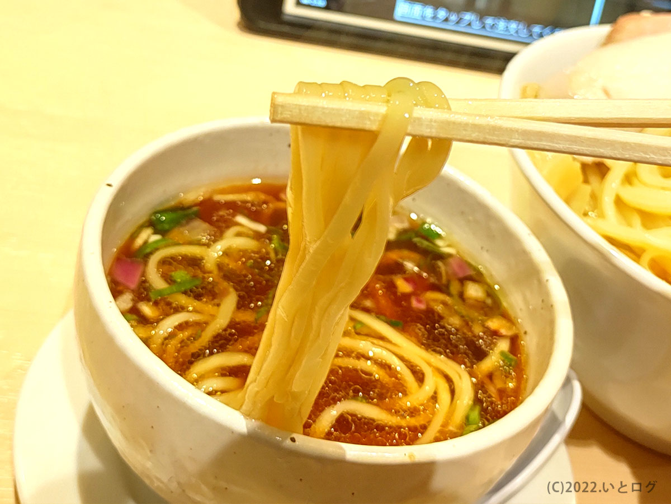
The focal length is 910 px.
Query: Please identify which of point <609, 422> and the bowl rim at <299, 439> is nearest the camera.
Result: The bowl rim at <299, 439>
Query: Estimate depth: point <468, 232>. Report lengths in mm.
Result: About 334 mm
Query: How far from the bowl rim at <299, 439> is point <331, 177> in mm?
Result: About 66 mm
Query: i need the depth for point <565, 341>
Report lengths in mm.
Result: About 269 mm
